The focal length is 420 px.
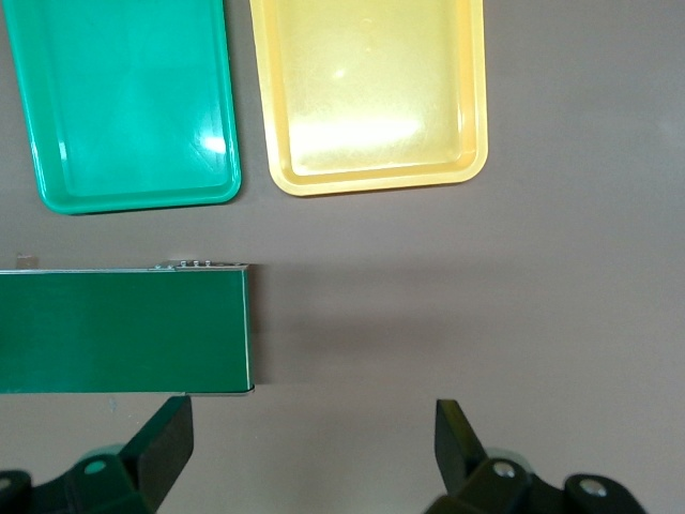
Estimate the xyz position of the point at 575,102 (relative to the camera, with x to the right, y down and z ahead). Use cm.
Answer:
(28.7, -19.5, 51.2)

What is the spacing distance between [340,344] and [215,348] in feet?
0.537

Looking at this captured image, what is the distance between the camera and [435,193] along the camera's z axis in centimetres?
53.0

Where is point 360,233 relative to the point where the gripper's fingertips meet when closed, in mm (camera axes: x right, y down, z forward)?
(30, -92, 374)

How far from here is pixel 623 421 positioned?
57.8 cm

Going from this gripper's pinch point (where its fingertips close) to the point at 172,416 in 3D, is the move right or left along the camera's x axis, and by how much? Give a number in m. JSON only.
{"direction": "left", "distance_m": 0.045}

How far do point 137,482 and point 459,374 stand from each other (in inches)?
20.16

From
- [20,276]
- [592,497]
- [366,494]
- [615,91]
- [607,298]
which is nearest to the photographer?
[592,497]

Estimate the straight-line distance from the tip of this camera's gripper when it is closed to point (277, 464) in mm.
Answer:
493

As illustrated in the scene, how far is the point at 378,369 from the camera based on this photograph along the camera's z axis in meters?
0.567

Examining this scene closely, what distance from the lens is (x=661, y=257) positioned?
0.542 m

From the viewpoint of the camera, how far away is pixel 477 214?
1.751 ft

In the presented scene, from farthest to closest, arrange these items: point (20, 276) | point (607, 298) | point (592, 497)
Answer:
point (607, 298)
point (20, 276)
point (592, 497)

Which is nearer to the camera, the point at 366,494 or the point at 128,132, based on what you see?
the point at 128,132

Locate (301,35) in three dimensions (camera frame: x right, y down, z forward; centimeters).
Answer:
(-5.4, -27.1, 50.1)

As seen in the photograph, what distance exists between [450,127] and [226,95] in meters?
0.278

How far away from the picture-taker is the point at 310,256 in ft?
1.781

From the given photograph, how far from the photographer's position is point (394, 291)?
550 millimetres

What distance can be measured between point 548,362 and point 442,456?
498 mm

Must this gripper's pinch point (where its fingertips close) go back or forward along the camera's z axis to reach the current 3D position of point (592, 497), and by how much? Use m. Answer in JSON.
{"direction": "back", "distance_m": 0.071}

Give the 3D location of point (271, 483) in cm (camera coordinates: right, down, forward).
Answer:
(-10.7, 32.4, 59.4)

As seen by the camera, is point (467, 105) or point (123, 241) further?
point (123, 241)

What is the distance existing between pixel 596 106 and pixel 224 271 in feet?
1.640

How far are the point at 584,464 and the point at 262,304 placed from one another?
511 mm

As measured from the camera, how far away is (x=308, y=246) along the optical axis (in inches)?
21.30

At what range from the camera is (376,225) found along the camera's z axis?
0.536 meters
